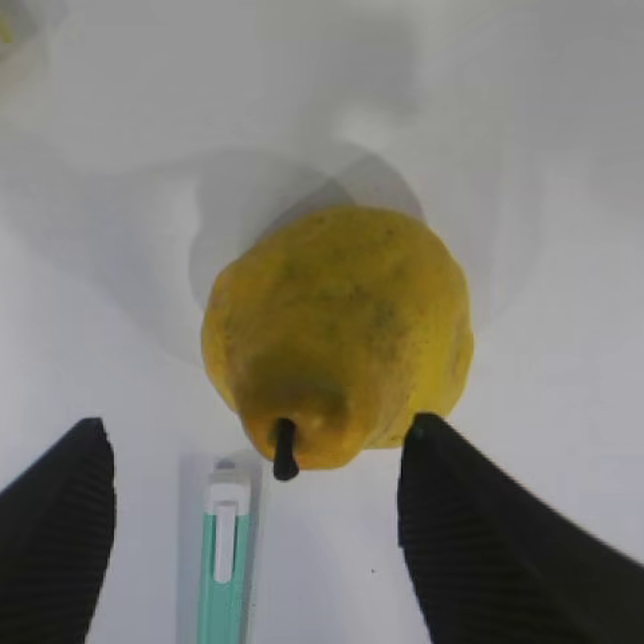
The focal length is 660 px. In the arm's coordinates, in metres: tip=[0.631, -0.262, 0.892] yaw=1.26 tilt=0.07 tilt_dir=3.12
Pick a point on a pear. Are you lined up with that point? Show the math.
Pear: at (340, 340)
Spot straight below the gripper: (252, 385)
Offset right in the picture: about 0.020 m
Offset up in the picture: about 0.006 m
Picture right, in the arm's axes = (cos(yaw), sin(yaw)) = (cos(1.26), sin(1.26)) = (0.306, 0.952)
Picture up, in the arm's axes = (-sin(yaw), cos(yaw)) = (-0.952, 0.306)
Move = offset right * picture right + offset up * picture up = 0.020 * (0.306, 0.952) + 0.006 * (-0.952, 0.306) = (0.000, 0.021) m
Target = tip + move = (0.631, -0.262) + (0.000, 0.021) = (0.631, -0.241) m
Distance to move = sqrt(0.000^2 + 0.021^2) = 0.021 m
Lined up (within 0.02 m)? 0.021 >= 0.02, so no
